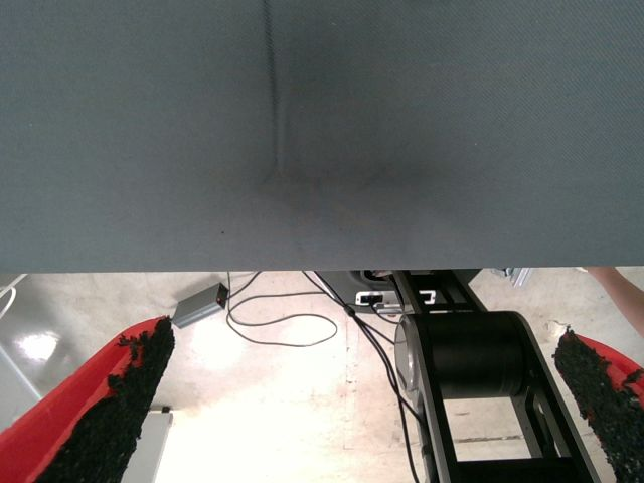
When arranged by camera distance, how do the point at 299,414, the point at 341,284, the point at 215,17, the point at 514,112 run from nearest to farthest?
1. the point at 215,17
2. the point at 514,112
3. the point at 341,284
4. the point at 299,414

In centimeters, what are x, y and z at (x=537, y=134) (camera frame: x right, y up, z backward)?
(10.5, 5.6, -19.6)

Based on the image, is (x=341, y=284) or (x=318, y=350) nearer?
(x=341, y=284)

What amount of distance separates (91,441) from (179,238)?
6.83 inches

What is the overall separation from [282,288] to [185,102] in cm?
136.8

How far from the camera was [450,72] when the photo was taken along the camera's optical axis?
0.578 feet

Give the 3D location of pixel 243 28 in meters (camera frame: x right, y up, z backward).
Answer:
(-0.036, 0.090, -0.162)

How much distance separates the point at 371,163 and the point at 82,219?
16.2 centimetres

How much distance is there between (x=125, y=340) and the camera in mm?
81

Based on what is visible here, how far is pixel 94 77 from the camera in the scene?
171 millimetres

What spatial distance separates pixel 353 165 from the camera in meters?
0.202

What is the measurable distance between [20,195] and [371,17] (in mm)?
198

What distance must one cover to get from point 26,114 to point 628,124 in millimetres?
290

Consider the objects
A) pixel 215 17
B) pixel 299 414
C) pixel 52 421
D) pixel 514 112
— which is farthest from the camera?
pixel 299 414

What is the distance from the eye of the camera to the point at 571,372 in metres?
0.092

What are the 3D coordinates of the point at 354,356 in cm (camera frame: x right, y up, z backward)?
(11.8, -50.3, -179.4)

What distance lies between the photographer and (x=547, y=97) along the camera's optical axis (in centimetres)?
18.5

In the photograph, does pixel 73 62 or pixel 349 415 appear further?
pixel 349 415

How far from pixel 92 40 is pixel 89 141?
0.047 meters

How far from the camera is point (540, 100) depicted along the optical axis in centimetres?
18.6

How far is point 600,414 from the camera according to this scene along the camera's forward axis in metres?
0.081

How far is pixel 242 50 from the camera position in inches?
6.57
